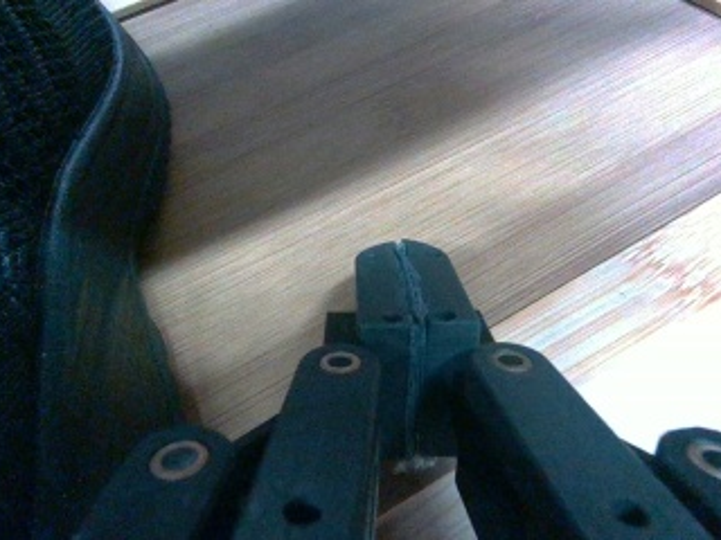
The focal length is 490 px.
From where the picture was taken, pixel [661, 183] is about 12.9 cm away.
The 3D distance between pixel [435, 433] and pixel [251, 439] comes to 3.2 cm.
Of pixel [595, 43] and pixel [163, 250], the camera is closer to pixel [163, 250].
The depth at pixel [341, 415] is 6.2 cm.
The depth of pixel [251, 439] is 6.4 cm.
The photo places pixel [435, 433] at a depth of 8.1 cm.
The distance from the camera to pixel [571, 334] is 10.8 cm.
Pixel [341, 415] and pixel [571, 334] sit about 6.7 cm from each other.
